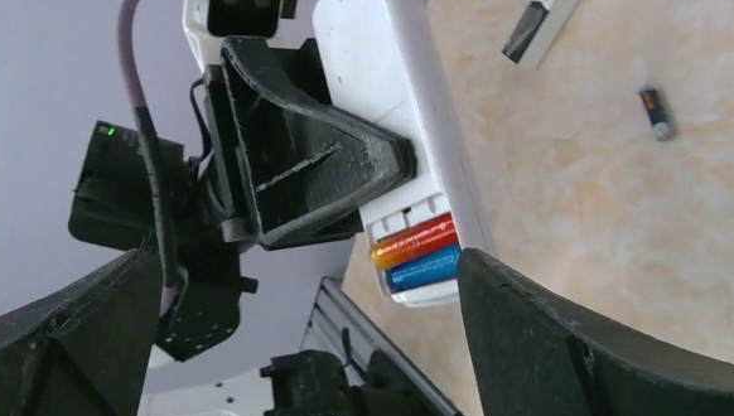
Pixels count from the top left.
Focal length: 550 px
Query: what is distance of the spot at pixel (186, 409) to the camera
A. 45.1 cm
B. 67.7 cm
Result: A
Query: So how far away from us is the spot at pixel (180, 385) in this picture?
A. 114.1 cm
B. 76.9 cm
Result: B
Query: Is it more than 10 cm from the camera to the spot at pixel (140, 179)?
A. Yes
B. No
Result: A
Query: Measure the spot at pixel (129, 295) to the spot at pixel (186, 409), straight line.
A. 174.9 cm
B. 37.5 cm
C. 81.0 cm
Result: B
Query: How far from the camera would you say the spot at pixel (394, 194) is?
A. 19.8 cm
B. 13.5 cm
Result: A
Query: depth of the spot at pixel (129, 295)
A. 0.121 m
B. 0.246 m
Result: A
